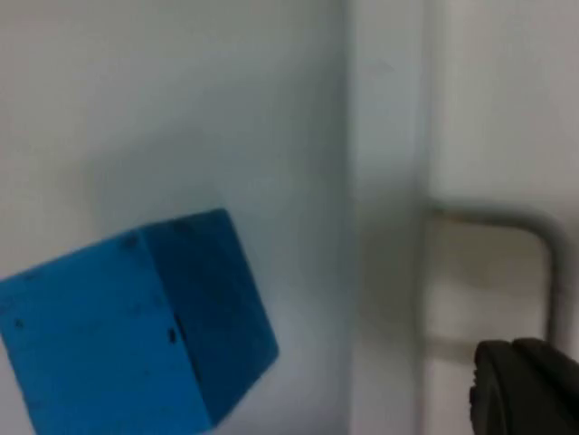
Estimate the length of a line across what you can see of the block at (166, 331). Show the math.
True size: about 7.0 cm
Edge pixels: (19, 384), (259, 298)
Size in the image = sqrt((259 - 19)^2 + (384 - 298)^2) = 255 px
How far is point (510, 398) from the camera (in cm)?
9.2
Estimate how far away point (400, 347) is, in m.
0.163
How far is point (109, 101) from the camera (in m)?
0.198
